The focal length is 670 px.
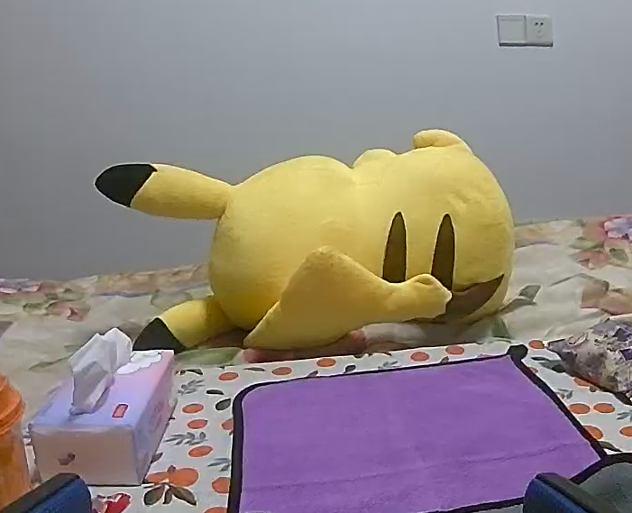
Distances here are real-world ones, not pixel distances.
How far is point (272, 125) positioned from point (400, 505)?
4.982 ft

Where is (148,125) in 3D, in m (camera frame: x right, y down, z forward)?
(-0.468, -0.373, 1.827)

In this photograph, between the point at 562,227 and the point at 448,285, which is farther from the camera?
the point at 562,227

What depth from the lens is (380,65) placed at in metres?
1.836

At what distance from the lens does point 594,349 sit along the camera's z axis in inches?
24.67

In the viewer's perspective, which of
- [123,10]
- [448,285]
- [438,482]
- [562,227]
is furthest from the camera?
[123,10]

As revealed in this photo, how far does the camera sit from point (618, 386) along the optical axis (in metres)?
0.586

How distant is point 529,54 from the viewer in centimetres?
184.6

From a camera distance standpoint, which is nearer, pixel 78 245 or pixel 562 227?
pixel 562 227

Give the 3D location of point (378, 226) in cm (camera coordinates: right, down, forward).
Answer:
(7.5, -3.7, 81.5)

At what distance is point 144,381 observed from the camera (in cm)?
56.2

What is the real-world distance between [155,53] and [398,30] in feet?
2.229

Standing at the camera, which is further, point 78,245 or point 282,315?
point 78,245

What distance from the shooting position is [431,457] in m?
0.512

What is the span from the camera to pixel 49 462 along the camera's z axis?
0.496m

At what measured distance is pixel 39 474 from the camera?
50.9cm

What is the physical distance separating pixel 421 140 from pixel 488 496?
56.6cm

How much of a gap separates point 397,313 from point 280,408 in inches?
8.29

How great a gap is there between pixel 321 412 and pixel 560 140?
5.190 feet

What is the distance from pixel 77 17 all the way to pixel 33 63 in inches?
7.10

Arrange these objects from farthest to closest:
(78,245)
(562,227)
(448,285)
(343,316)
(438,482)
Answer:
(78,245) → (562,227) → (448,285) → (343,316) → (438,482)

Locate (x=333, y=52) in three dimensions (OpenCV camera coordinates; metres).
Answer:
(0.048, -0.571, 1.819)

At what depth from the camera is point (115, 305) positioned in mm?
1022
